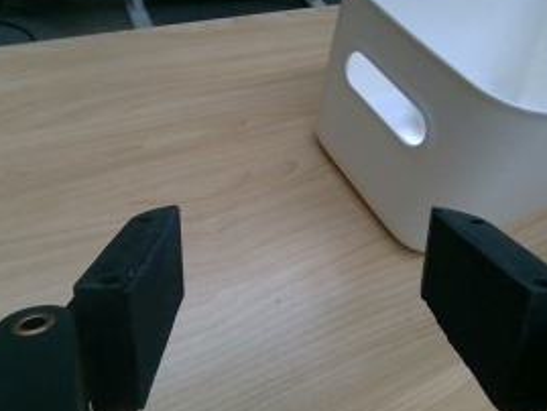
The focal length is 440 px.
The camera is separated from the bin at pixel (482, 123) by 23.4 cm.
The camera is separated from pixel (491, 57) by 46.8 cm.
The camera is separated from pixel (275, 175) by 37.5 cm.
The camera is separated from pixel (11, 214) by 31.5 cm.
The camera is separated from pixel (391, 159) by 30.5 cm.
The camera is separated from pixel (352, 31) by 29.9 cm.
